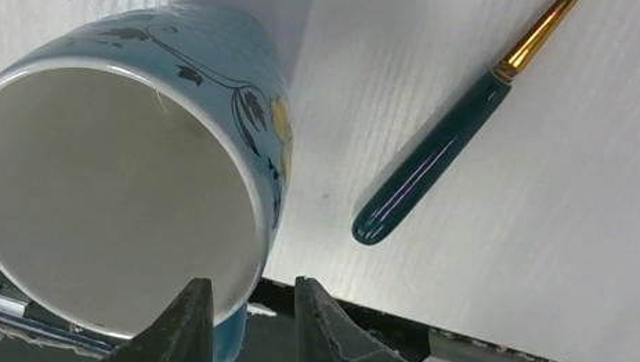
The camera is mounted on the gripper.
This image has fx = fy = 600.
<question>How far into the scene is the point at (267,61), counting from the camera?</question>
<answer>188 mm</answer>
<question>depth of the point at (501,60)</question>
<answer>213 mm</answer>
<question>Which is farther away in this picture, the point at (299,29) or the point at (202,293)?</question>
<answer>the point at (299,29)</answer>
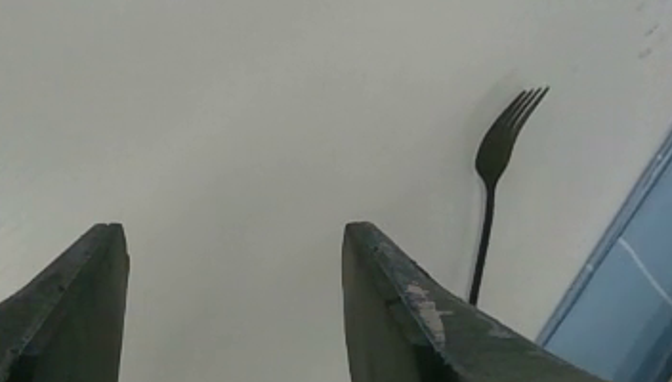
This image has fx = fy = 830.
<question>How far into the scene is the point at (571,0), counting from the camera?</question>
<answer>477 mm</answer>
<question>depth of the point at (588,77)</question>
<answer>473 mm</answer>
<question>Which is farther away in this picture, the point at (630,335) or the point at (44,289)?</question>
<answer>the point at (630,335)</answer>
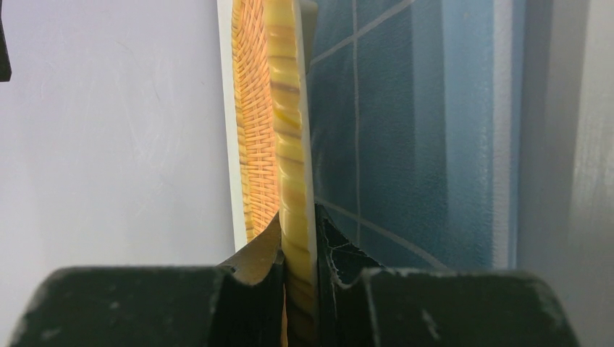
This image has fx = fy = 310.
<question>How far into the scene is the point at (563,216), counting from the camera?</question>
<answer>60 mm</answer>
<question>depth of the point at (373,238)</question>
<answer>132 mm</answer>
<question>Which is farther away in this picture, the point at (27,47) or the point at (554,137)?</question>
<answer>the point at (27,47)</answer>
